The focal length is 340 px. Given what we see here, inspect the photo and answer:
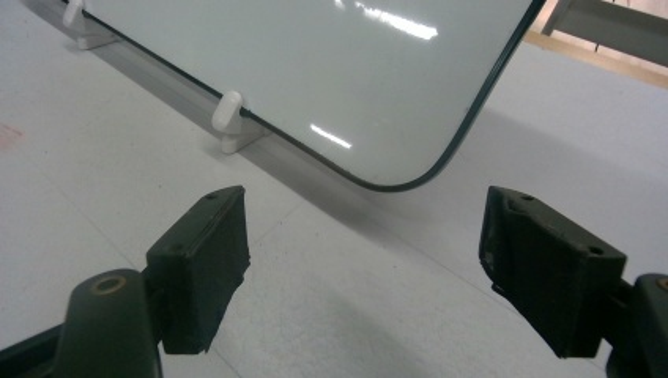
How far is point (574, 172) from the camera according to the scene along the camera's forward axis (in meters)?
0.22

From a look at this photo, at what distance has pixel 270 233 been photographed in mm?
169

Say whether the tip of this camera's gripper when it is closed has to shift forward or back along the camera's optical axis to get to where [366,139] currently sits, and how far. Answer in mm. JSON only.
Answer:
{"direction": "forward", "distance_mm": 47}

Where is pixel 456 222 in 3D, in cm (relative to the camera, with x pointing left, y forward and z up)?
(-6.6, 18.4, -1.9)

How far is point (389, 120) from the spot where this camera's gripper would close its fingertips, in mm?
58

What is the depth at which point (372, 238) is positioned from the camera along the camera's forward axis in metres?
0.17

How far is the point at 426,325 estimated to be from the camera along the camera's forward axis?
0.477 ft

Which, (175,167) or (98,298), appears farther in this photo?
(175,167)

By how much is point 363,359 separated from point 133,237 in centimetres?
11.8

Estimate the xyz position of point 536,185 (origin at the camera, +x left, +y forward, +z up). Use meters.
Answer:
(-0.125, 0.209, 0.002)

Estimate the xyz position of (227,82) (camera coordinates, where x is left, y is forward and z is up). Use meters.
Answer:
(0.059, 0.190, 0.059)

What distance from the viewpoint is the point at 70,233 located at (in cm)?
15.8

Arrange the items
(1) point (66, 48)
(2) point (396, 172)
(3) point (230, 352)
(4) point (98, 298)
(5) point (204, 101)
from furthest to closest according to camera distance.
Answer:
(1) point (66, 48), (5) point (204, 101), (2) point (396, 172), (3) point (230, 352), (4) point (98, 298)

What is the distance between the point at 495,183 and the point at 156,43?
0.23m

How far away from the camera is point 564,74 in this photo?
1.010 ft

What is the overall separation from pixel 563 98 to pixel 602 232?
140mm

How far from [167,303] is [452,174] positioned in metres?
0.18

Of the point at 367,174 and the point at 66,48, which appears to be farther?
the point at 66,48

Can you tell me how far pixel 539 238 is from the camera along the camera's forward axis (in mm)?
76

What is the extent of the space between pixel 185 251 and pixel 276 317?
0.282 ft

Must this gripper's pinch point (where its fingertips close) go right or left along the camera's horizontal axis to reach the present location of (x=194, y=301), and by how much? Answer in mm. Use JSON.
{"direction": "left", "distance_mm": 37}

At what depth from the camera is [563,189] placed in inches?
8.23

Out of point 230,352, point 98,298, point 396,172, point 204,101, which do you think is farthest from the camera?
point 204,101

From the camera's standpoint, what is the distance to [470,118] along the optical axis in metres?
0.14

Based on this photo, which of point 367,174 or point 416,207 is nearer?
point 367,174

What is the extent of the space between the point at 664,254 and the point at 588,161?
0.07m

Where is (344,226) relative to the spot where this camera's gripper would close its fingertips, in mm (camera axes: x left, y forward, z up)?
(3, 63, -13)
